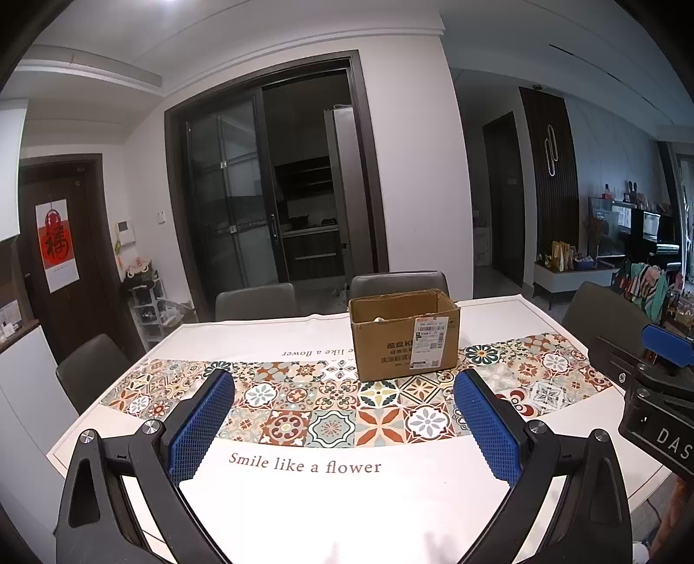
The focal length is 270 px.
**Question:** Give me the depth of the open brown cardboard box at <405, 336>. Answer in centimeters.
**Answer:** approximately 53.6cm

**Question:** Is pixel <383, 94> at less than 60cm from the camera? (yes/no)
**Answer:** no

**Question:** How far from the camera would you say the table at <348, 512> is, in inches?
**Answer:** approximately 11.4in

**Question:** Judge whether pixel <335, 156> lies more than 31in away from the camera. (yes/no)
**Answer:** yes

